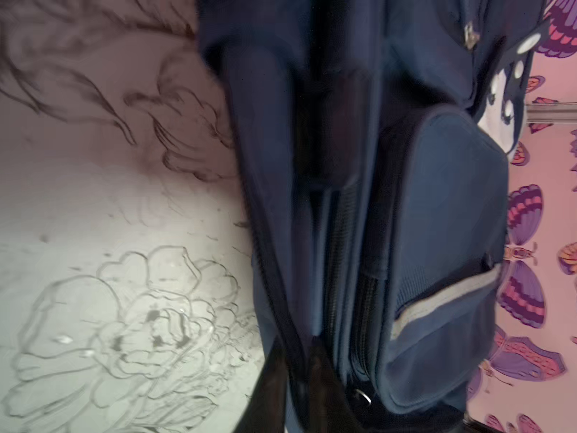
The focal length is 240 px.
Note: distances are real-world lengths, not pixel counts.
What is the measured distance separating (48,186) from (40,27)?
0.177 ft

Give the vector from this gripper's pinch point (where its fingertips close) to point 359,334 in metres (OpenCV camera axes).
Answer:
(0.031, 0.002, 0.018)

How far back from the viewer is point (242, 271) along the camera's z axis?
6.70 inches

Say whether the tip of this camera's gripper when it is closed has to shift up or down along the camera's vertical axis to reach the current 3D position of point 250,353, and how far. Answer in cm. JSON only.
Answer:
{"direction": "down", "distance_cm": 5.2}

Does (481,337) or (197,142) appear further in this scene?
(481,337)

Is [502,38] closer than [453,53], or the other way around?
[453,53]

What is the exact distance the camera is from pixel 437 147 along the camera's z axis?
114 mm

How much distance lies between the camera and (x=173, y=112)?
0.393 ft

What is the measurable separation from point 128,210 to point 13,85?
0.055 m

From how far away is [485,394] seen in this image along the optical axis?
2.043 feet

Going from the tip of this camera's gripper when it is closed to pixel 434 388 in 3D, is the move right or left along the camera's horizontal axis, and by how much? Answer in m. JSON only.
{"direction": "right", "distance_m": 0.097}

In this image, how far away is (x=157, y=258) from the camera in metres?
0.134

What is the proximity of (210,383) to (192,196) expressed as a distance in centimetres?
13.0

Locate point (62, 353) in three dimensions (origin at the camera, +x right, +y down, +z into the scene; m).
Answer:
(-0.106, 0.060, 0.119)

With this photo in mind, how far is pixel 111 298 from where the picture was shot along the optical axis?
125mm

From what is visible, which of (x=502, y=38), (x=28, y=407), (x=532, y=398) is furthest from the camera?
(x=532, y=398)

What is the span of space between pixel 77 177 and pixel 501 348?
0.879 meters

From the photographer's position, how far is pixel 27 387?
4.51 inches

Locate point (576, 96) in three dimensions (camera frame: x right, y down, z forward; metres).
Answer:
(0.666, -0.259, 0.535)

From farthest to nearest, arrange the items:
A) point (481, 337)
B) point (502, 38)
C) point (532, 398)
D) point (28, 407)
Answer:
point (532, 398) → point (481, 337) → point (502, 38) → point (28, 407)

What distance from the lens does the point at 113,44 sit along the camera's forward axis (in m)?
0.101

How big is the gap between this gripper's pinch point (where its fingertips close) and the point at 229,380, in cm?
12.6

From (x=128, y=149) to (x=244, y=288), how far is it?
107mm

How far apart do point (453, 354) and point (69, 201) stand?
254mm

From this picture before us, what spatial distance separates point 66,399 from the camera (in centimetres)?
12.6

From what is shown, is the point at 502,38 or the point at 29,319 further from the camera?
the point at 502,38

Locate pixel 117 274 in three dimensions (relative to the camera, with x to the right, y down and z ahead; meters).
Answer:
(-0.085, 0.027, 0.124)
